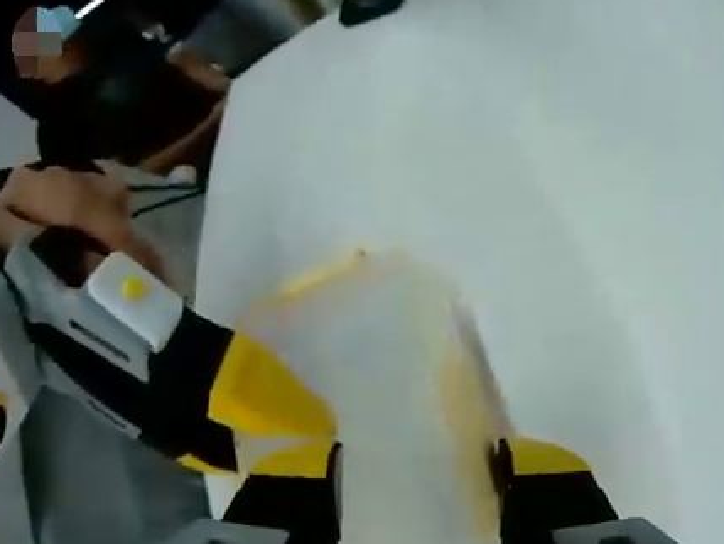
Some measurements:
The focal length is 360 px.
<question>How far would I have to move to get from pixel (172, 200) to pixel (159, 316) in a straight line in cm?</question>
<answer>37.1cm.</answer>
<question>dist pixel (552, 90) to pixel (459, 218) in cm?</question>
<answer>13.5cm.</answer>
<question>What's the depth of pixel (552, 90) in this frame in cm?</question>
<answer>22.3cm.</answer>
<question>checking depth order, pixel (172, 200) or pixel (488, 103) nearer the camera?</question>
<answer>Pixel (488, 103).</answer>
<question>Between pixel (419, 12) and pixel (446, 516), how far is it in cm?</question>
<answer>50.0cm.</answer>
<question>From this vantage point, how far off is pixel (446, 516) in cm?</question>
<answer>15.6cm.</answer>
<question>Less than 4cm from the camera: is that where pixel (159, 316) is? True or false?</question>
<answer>False.</answer>
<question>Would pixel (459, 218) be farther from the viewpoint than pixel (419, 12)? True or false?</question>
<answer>False.</answer>
